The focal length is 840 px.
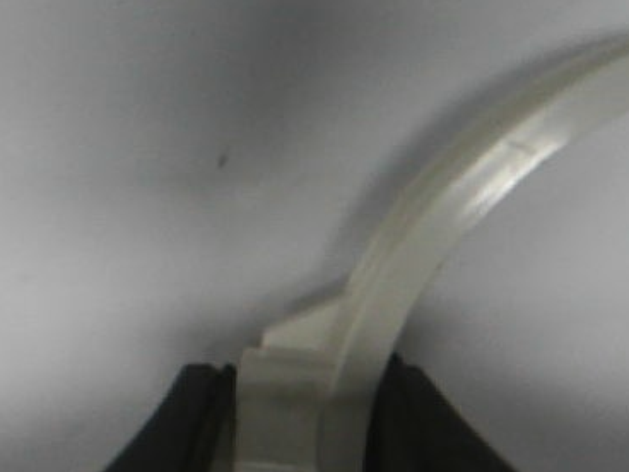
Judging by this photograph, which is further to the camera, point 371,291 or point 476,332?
point 476,332

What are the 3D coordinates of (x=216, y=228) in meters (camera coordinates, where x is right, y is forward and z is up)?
(-0.015, 0.128, 0.001)

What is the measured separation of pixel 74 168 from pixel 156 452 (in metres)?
0.049

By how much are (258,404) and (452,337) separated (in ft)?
0.115

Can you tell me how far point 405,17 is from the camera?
127 mm

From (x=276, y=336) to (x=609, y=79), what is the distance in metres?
0.059

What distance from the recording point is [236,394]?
4.66 inches

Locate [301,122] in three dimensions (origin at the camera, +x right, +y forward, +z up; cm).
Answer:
(-0.2, 12.7, 1.7)

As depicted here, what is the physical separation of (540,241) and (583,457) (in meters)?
0.038

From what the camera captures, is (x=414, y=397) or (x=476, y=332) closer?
(x=414, y=397)

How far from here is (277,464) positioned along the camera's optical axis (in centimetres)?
12.0

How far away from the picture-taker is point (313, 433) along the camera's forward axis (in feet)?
0.394

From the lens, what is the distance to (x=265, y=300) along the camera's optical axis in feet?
0.428

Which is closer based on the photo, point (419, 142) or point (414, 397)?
point (414, 397)

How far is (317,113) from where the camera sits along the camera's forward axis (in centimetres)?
12.7

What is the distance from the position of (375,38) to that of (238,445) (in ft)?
0.208

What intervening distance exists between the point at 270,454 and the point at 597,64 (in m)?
0.072

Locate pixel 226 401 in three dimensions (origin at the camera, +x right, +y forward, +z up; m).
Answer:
(-0.012, 0.112, -0.022)

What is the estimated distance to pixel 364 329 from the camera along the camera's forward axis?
115mm

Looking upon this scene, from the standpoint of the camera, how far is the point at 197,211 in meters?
0.127

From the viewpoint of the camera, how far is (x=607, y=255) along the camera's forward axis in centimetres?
13.7
